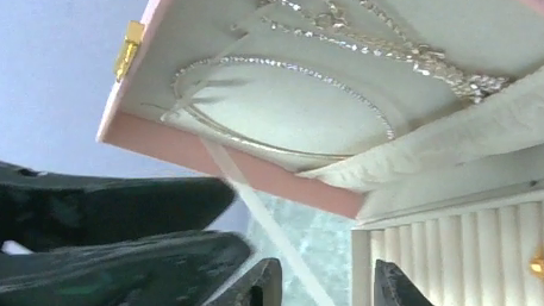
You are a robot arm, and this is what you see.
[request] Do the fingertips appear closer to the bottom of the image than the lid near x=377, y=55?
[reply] Yes.
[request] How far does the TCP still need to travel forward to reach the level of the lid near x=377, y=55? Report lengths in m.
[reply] That'd be 0.086 meters.
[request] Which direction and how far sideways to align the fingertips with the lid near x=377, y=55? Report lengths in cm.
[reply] 1.7 centimeters to the right.
